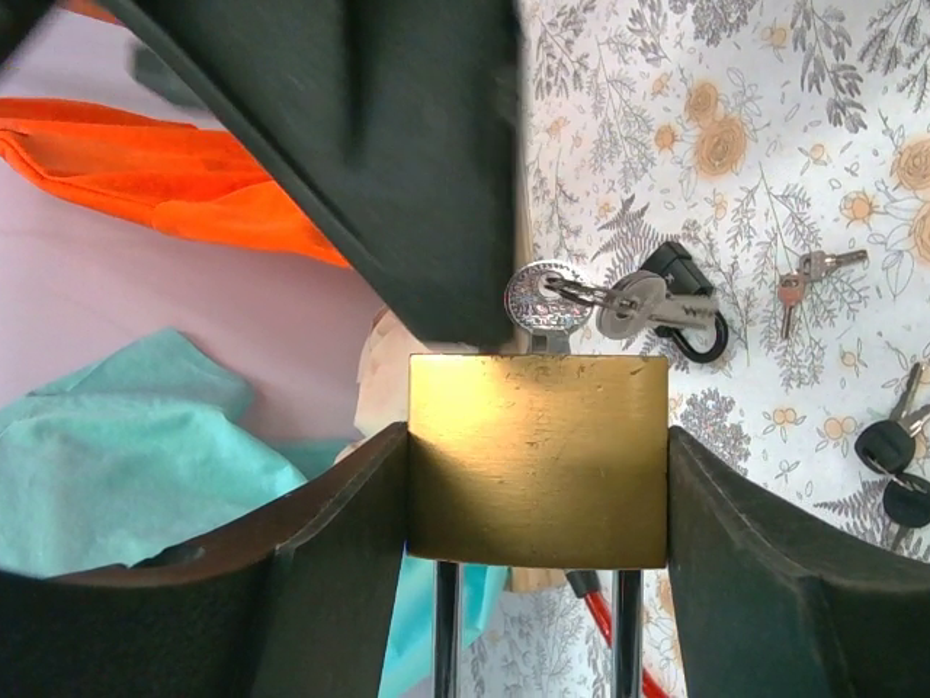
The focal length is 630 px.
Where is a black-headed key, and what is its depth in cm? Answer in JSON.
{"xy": [910, 495], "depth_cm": 33.4}
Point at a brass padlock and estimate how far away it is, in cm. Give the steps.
Position in the image: (538, 429)
Edges: (536, 567), (539, 356)
Apparent span = √((539 - 536)² + (567 - 356)²) = 211 px
Actual span ≈ 4.3 cm
Depth = focal length · actual span / apparent span = 630 · 4.3 / 211 = 12.8 cm
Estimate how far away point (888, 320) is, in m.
0.35
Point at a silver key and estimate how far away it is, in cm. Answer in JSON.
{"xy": [815, 262], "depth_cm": 38.5}
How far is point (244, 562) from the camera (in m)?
0.07
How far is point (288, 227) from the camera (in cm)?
37.6
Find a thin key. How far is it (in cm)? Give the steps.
Position in the image: (791, 290)
Edges: (791, 274), (791, 326)
Apparent span = 326 - 274 = 52 px
Actual span ≈ 3.3 cm
Depth = focal length · actual span / apparent span = 630 · 3.3 / 52 = 40.0 cm
